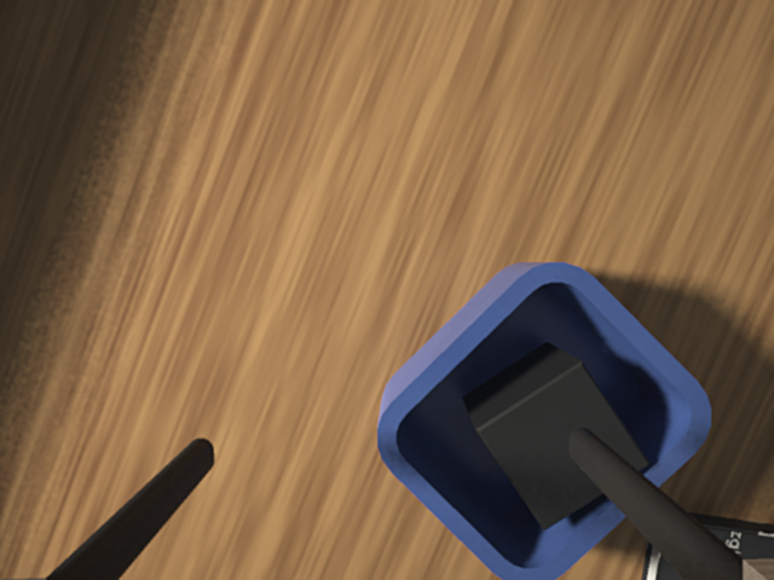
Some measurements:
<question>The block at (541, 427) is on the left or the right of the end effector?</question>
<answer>right</answer>
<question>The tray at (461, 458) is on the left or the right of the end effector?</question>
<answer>right</answer>
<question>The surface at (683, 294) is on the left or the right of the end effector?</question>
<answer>right</answer>
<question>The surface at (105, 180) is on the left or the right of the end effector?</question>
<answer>left</answer>
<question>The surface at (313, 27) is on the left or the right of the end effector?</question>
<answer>left</answer>
